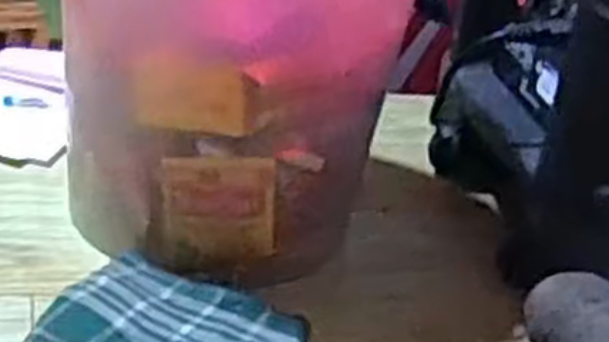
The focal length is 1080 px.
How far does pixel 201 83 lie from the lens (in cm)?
68.1

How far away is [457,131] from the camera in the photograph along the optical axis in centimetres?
89.6

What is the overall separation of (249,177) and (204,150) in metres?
0.04

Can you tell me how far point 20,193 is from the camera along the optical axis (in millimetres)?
795

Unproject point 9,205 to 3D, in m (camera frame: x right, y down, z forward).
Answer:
(-0.217, 0.026, 0.776)

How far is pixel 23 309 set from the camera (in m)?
0.67

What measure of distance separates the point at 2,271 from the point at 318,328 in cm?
21.5

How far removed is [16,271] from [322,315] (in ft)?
0.69

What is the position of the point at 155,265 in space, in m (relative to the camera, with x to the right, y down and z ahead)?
(-0.099, 0.063, 0.709)

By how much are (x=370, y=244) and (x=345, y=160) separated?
0.08 m

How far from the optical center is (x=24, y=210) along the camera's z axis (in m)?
0.77

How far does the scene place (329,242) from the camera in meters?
0.78

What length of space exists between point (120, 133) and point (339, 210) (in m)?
0.17

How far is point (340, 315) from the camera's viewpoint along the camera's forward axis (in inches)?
29.09

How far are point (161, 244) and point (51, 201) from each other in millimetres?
119

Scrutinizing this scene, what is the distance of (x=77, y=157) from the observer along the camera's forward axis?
2.449 ft

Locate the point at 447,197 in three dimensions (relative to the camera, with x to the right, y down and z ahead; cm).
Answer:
(11.5, 2.1, 88.9)

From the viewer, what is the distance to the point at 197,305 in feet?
2.19
